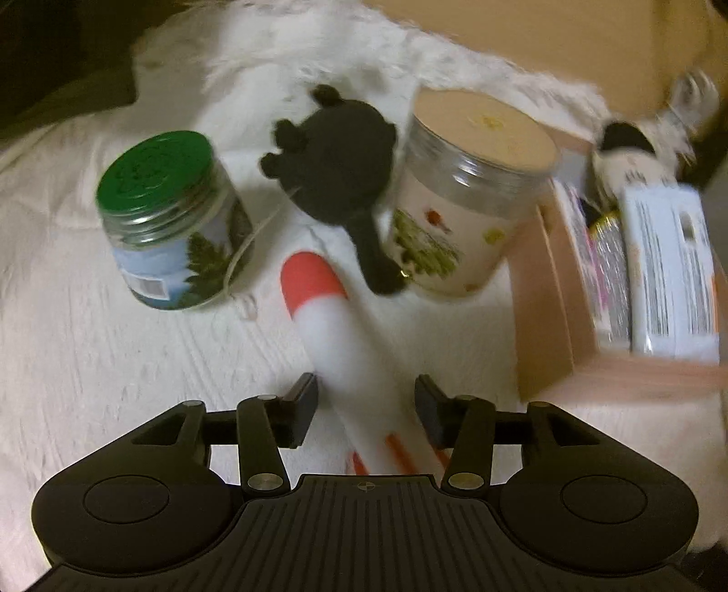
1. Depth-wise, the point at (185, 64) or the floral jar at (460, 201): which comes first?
Looks like the floral jar at (460, 201).
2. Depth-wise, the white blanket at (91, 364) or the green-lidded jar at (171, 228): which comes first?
Looks like the green-lidded jar.
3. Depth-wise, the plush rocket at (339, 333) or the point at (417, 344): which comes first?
Looks like the plush rocket at (339, 333).
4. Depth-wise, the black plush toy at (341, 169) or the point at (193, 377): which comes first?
Looks like the point at (193, 377).
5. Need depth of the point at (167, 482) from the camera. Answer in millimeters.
I'd estimate 53 mm.
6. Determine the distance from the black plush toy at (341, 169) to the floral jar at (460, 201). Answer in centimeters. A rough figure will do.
Somewhere around 8 cm.
